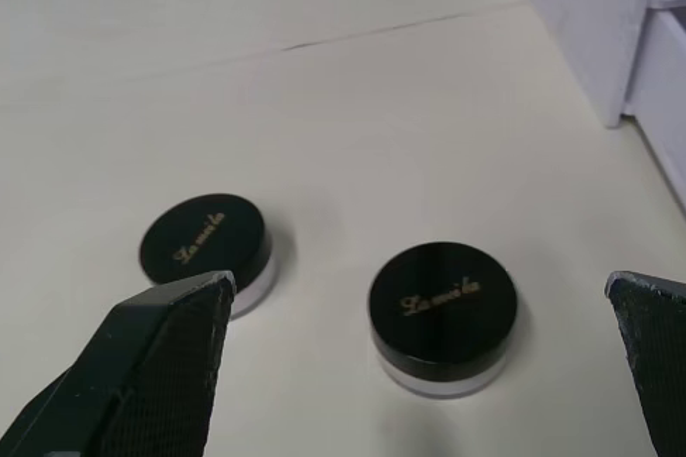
narrower than 9 centimetres, the black round compact at (444, 301)?
Answer:
Yes.
How far does the black round compact at (444, 301) lie from the point of view of this shot?
Answer:
Depth: 20.0 centimetres.
